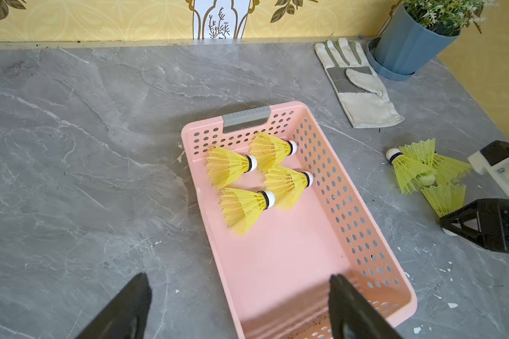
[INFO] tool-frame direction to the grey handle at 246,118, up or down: down
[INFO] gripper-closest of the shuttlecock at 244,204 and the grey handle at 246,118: shuttlecock
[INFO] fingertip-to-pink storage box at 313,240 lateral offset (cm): right: 12.3
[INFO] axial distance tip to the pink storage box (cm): 21.3
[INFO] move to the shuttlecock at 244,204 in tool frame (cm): right: 1.3, down: 12.2 and forward: 20.0
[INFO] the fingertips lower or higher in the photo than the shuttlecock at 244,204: lower
